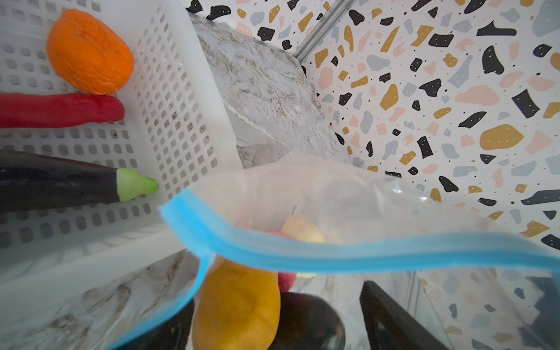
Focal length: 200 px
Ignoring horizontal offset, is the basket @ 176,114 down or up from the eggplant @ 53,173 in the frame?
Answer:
up
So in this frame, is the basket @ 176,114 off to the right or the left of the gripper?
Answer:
left
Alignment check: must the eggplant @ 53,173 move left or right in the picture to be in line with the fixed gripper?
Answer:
right
